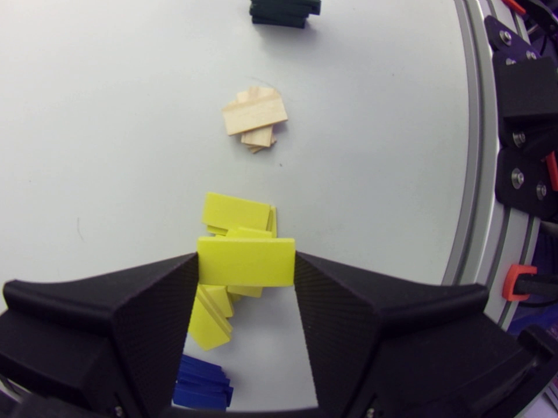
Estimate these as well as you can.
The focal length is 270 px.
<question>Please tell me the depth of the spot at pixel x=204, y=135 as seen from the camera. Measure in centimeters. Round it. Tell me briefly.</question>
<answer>It's about 18 centimeters away.</answer>
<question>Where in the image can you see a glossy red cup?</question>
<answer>I can't tell, because I don't see any glossy red cup.</answer>
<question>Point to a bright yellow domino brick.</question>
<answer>x=245, y=262</answer>
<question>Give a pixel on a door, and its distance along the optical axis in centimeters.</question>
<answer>I can't tell, because I don't see any door.</answer>
